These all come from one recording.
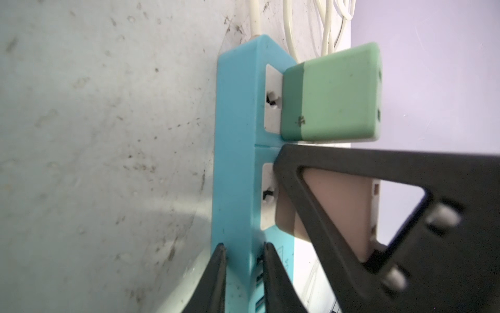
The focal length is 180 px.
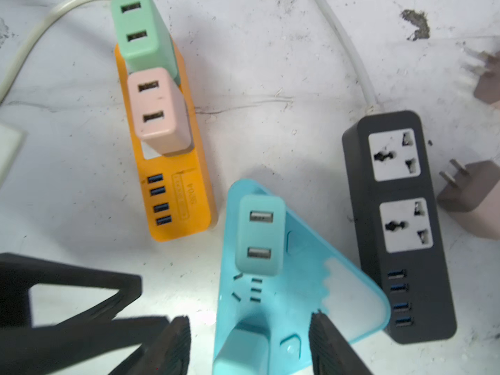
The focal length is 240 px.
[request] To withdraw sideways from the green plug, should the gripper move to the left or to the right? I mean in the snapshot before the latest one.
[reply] Left.
